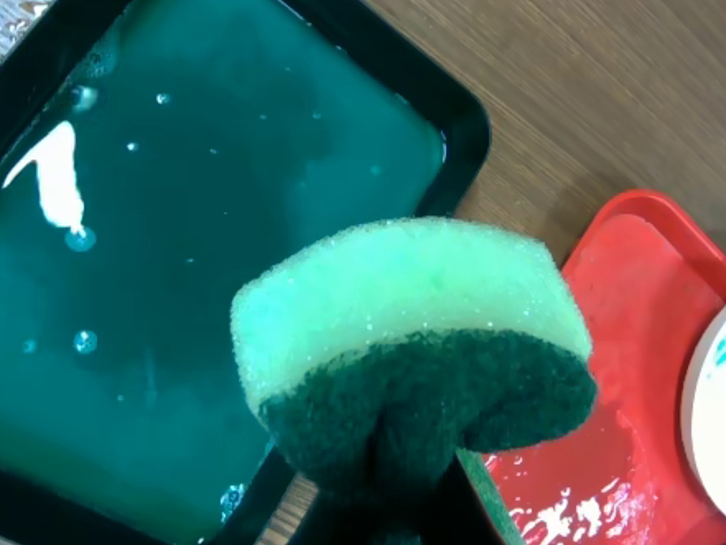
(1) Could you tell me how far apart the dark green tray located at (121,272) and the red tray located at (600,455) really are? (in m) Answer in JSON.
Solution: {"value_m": 0.297}
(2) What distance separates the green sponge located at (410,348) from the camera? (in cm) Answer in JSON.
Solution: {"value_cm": 5.9}
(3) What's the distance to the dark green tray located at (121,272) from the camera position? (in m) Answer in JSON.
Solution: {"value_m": 0.257}
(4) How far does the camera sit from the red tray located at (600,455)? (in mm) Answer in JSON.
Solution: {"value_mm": 329}
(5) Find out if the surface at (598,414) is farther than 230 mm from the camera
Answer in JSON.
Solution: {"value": true}
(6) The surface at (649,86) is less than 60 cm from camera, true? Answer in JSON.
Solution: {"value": true}
